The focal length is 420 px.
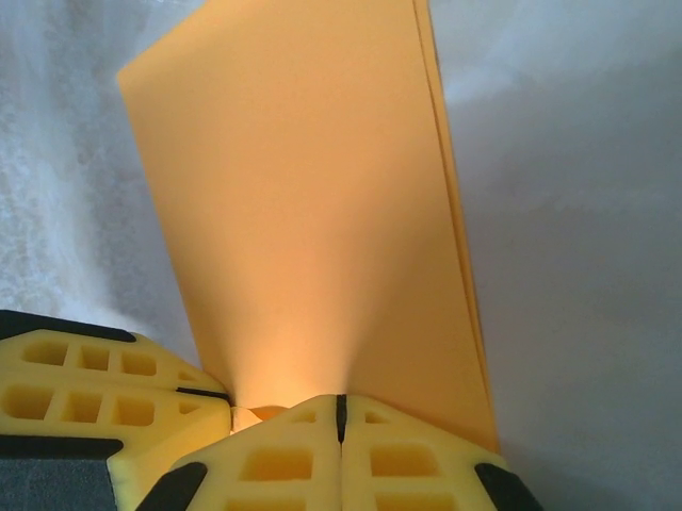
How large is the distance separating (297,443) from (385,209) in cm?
4.4

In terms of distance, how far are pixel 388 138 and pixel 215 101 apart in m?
0.053

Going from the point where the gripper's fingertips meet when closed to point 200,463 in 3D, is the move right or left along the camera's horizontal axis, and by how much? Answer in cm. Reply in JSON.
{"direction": "left", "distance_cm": 2.2}

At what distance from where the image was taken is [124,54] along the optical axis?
0.131 metres

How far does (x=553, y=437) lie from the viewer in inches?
2.58

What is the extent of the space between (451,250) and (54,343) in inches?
4.51

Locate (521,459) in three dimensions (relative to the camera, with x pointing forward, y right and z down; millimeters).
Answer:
(70, 30, 34)

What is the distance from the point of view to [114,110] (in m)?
0.144

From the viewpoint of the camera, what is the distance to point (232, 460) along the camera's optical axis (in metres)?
0.065

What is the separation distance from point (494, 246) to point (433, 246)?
0.42 inches

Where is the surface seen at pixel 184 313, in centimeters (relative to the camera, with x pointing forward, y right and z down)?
(14.1, -5.3, 1.8)

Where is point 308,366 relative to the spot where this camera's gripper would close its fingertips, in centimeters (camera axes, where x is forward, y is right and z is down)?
(0.9, -0.9, -0.9)

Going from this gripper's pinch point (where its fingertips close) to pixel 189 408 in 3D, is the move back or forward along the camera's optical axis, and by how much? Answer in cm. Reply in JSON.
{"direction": "forward", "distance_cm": 2.8}

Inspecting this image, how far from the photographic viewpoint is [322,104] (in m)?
0.082

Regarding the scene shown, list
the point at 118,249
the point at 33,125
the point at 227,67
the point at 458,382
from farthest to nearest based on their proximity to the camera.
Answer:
1. the point at 33,125
2. the point at 118,249
3. the point at 227,67
4. the point at 458,382

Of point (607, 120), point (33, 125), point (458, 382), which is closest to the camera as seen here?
point (607, 120)

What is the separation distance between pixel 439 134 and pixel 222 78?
0.198 ft

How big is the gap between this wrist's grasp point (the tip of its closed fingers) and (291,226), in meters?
0.045

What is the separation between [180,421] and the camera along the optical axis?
113 mm

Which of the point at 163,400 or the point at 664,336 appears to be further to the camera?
the point at 163,400

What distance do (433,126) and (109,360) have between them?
0.366ft

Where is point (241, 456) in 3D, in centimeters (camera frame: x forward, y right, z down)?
(6.7, -1.6, 3.1)

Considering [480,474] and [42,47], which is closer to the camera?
[480,474]

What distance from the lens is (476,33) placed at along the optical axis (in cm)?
6.0

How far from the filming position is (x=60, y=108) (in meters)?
0.180

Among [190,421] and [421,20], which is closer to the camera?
[421,20]

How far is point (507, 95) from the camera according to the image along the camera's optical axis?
5.9 centimetres
